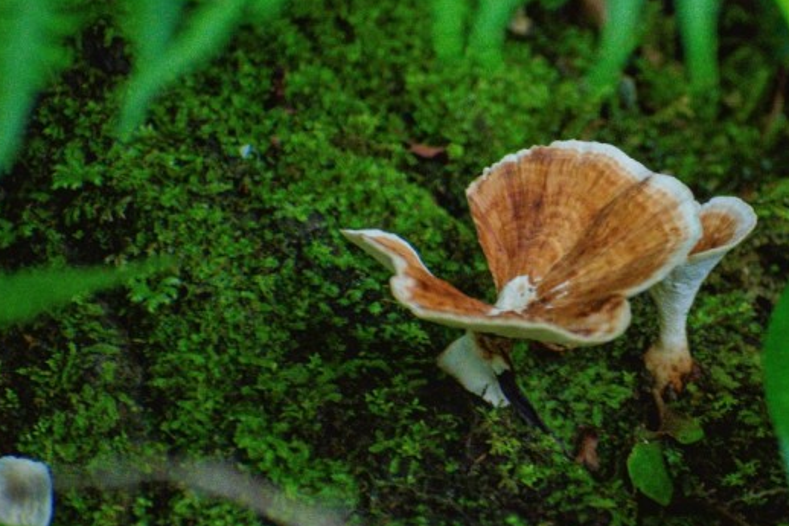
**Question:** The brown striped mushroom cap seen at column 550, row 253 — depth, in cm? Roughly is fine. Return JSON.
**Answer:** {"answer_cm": 27}

